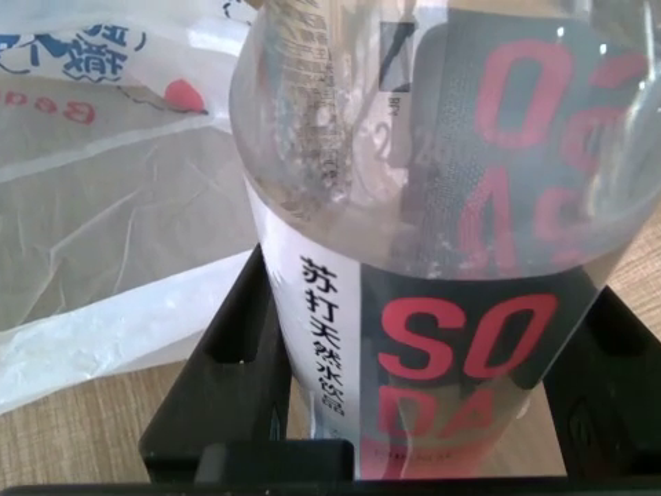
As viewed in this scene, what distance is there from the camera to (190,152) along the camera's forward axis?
0.295m

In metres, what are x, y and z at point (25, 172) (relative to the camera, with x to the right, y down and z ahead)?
(-0.165, -0.041, 0.256)

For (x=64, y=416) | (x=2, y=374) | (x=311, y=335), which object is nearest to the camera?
(x=311, y=335)

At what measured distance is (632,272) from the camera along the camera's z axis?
29.2 cm

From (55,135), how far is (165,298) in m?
0.155

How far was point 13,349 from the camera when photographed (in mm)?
161

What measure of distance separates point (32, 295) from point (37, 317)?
12mm

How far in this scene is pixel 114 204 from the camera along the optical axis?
10.21 inches

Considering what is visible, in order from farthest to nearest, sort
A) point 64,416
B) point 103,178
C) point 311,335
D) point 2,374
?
point 103,178
point 64,416
point 2,374
point 311,335

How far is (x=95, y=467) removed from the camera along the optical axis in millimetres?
194

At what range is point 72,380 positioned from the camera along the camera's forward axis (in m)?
0.168

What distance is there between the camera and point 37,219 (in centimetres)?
24.5

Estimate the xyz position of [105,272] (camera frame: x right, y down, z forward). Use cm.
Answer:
(-11.7, 1.2, 24.4)

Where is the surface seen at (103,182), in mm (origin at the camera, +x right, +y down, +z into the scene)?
(-128, -37, 266)

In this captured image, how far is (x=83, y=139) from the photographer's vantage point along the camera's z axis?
277mm

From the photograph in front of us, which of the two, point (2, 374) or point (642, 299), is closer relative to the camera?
point (2, 374)

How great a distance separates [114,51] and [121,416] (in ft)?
0.714

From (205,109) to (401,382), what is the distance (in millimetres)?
280

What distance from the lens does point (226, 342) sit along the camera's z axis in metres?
0.088

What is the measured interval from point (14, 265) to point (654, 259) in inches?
14.68

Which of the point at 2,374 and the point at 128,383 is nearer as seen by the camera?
the point at 2,374

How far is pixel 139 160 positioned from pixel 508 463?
29.8cm

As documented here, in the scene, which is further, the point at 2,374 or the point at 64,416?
the point at 64,416
